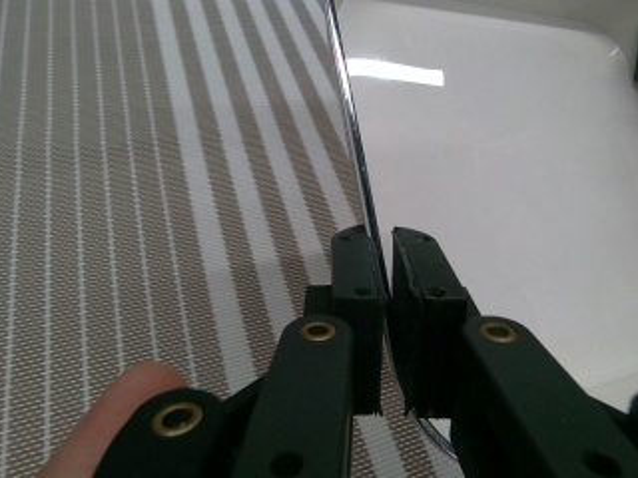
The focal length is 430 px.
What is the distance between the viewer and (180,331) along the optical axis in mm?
182

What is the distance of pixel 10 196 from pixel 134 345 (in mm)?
97

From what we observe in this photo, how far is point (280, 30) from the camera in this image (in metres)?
0.31

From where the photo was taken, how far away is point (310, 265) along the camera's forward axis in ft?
0.68

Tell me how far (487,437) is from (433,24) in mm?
147

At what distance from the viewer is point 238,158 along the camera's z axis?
23.7 centimetres

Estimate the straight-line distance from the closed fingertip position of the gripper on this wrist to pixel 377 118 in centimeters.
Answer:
4.8

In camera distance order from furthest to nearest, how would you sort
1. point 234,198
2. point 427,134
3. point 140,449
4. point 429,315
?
point 234,198, point 427,134, point 429,315, point 140,449

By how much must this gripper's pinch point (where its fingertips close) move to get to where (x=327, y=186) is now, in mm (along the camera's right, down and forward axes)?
(-11, -35, 124)

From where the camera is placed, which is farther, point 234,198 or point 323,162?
point 323,162

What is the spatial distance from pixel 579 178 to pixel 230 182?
0.16 metres

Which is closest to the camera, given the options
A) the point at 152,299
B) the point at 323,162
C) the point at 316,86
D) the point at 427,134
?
the point at 427,134

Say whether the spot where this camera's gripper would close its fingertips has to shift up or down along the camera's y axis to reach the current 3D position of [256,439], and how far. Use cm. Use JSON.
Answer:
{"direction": "down", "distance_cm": 1.7}

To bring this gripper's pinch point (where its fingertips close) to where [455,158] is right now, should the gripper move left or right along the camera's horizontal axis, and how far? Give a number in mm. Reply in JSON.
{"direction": "right", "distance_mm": 29}

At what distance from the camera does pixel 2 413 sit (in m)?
0.16

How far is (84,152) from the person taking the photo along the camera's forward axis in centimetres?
22.5

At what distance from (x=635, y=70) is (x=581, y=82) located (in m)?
0.03

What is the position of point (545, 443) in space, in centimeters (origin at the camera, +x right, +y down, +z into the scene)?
(2.6, 2.3, 4.8)

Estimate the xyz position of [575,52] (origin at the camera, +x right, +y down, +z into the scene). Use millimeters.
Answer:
(105, -77, 171)

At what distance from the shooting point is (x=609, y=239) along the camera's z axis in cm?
15.6

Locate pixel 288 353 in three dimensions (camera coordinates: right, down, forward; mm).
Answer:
(-5, 17, 66)

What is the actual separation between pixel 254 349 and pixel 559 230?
0.13 metres

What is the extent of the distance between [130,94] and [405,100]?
0.590ft

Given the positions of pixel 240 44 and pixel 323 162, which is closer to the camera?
pixel 323 162

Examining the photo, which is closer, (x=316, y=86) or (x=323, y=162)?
(x=323, y=162)

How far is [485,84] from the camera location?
0.16 meters

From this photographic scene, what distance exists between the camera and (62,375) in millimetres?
166
